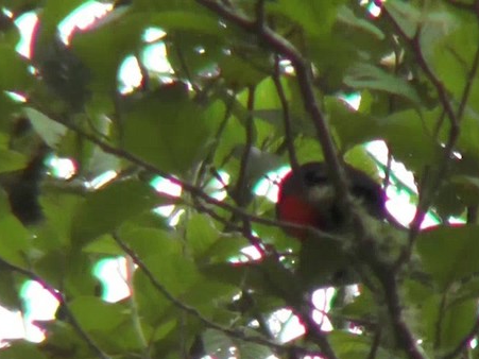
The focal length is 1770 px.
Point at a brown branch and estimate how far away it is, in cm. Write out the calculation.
Location: (193, 309)
Opposite edges: (113, 235), (287, 349)
Size in pixels = √((287 - 113)² + (349 - 235)²) = 208 px
Actual size ≈ 14.2 cm
Depth = focal length · actual size / size in pixels = 1770 · 14.2 / 208 = 120.8 cm
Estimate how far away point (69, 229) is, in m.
1.189
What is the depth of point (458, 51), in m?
1.097
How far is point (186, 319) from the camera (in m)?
1.239
